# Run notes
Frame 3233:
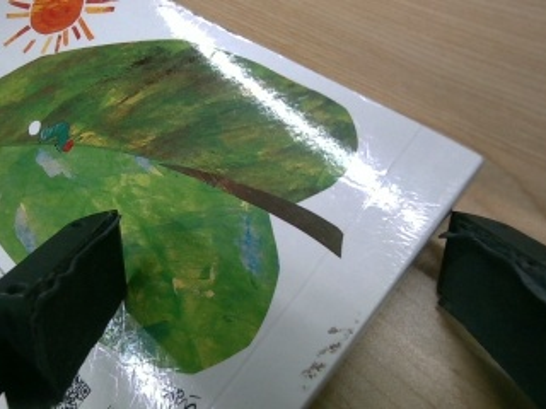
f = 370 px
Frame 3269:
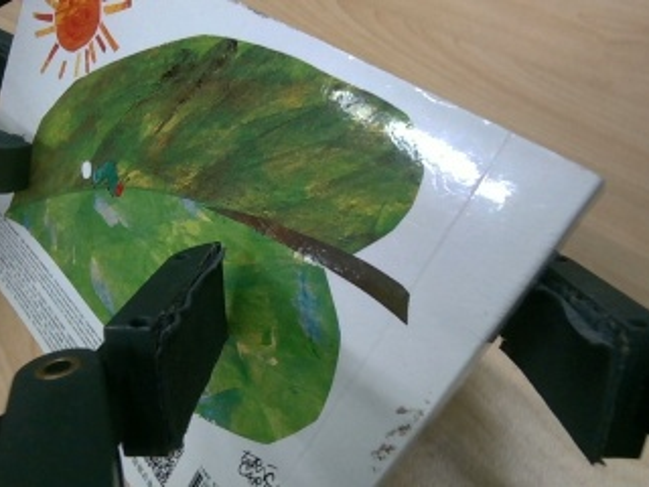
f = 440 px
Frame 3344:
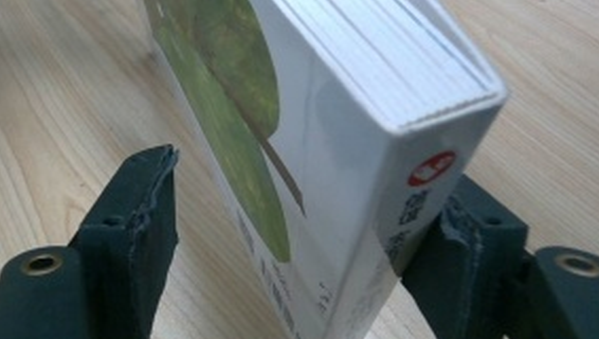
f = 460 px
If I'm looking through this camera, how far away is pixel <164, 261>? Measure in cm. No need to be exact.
9
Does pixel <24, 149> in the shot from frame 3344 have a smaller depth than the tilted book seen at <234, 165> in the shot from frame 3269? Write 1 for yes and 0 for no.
0
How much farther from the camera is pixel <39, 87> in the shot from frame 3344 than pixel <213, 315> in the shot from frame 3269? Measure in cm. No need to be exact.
14
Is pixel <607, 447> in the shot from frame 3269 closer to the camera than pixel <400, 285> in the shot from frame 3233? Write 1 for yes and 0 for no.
1
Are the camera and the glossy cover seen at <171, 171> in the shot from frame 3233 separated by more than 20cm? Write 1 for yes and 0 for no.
0
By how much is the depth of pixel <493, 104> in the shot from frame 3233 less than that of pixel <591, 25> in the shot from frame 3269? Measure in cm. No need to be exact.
9
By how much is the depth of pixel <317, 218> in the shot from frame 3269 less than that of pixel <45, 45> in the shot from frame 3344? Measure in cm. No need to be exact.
15
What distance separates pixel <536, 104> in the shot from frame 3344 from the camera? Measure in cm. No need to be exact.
24
